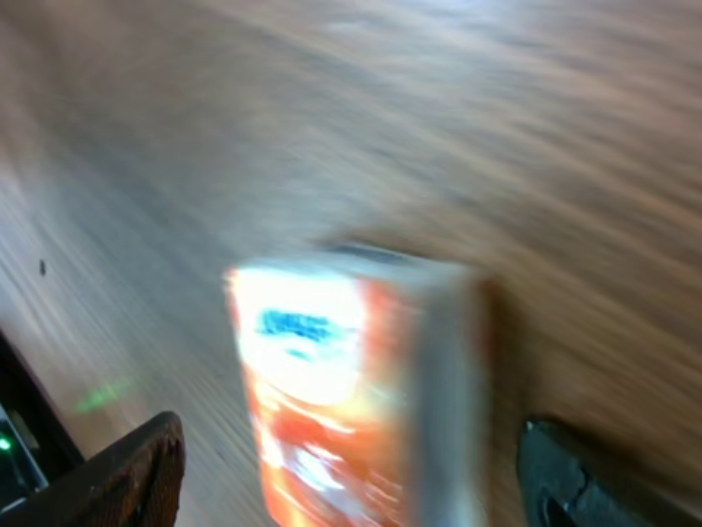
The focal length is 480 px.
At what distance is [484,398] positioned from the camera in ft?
0.337

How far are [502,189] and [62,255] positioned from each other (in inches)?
9.91

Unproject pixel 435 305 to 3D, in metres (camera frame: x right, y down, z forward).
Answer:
(0.016, 0.008, 0.088)

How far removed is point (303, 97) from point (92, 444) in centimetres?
33.0

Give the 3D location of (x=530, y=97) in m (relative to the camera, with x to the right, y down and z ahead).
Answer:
(0.030, -0.028, 0.079)

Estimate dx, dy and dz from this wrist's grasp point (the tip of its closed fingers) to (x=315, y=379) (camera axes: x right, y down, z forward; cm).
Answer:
(-0.7, -1.1, 0.1)

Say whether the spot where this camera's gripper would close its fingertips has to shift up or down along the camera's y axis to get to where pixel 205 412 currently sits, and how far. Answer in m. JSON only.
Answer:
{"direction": "down", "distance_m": 0.027}

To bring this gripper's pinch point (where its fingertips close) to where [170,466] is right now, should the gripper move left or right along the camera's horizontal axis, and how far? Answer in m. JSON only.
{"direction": "left", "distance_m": 0.034}

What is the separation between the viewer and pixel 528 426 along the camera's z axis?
0.293 feet

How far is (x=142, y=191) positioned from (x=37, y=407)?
321 mm

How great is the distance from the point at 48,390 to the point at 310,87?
14.94 inches

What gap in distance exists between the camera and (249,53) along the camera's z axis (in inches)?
4.69

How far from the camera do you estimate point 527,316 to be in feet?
0.298

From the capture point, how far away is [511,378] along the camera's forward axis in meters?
0.097

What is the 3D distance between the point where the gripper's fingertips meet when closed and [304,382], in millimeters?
14

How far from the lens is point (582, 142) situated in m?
0.076

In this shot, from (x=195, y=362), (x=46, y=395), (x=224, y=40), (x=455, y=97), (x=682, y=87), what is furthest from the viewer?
(x=46, y=395)

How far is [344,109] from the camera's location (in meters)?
0.105

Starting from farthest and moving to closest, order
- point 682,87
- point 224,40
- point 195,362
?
point 195,362 > point 224,40 > point 682,87

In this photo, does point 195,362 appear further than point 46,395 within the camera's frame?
No

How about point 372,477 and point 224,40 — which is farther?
point 224,40

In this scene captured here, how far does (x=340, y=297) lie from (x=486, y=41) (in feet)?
0.169

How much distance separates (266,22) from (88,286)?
0.189 meters

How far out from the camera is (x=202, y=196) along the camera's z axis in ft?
0.496

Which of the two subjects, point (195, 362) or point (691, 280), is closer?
point (691, 280)

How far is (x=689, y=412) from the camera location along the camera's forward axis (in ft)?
0.253

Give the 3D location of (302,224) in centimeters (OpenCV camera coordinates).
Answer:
(-1.3, -1.0, 12.4)
